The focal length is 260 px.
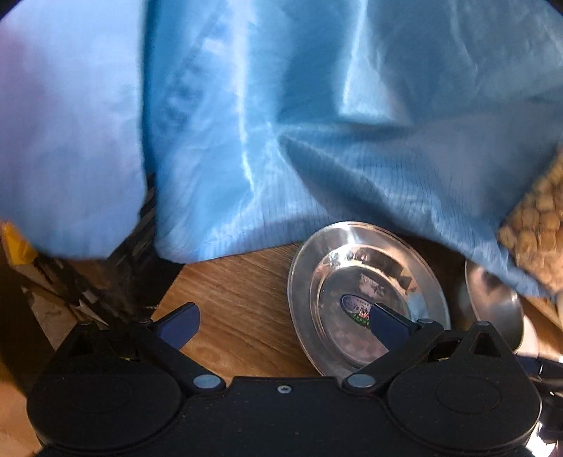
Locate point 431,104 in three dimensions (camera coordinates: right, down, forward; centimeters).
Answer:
(12.8, -12.0, 18.0)

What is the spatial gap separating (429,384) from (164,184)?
126 millimetres

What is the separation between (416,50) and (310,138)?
0.117 m

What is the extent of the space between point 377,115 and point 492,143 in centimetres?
15.4

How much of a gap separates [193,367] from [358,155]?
8.16 inches

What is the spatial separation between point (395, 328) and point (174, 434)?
9.8 cm

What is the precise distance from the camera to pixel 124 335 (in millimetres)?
78

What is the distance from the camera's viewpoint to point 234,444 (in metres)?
0.040

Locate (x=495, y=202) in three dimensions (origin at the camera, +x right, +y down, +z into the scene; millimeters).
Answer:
(249, -47, 233)

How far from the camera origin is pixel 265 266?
21.0 centimetres

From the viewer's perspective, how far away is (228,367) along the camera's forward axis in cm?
15.6

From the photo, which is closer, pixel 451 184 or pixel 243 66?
pixel 243 66

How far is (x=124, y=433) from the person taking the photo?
0.037 m

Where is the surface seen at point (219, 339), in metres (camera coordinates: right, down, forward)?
(-0.044, 0.065, 0.164)

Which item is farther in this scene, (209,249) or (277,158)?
(277,158)

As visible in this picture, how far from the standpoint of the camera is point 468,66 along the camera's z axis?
0.423 ft

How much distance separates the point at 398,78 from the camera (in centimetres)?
16.3

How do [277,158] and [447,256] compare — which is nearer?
[277,158]

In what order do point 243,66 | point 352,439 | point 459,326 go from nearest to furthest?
point 352,439
point 243,66
point 459,326

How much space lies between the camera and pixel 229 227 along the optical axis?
196mm

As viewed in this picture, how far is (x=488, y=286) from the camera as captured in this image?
22.6 cm

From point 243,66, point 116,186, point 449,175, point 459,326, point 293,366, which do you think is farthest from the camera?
point 449,175

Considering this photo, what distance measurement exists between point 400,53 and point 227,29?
141 millimetres
